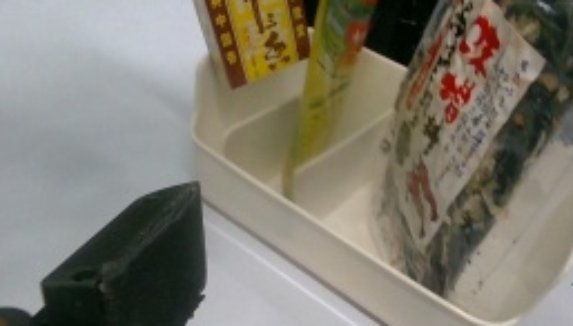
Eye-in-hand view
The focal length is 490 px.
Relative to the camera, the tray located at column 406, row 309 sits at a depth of 24.7 centimeters.
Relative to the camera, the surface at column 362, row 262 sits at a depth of 25.2 centimeters.
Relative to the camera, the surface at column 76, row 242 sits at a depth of 29.1 centimeters.
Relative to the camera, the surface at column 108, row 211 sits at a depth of 31.4 centimeters.
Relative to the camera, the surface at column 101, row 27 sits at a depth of 52.0 centimeters.
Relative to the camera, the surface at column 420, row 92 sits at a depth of 27.6 centimeters.
